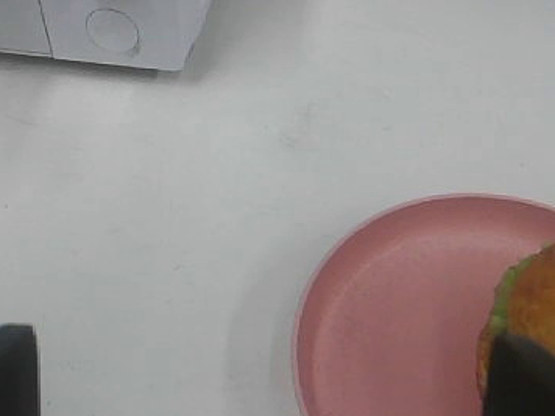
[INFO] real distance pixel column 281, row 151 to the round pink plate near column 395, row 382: 17.5 cm
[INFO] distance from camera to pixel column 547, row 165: 49.2 cm
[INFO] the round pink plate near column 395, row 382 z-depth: 38.3 cm
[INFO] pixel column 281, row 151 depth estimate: 49.7 cm
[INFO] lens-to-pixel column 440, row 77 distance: 54.6 cm
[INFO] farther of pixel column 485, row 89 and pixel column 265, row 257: pixel column 485, row 89
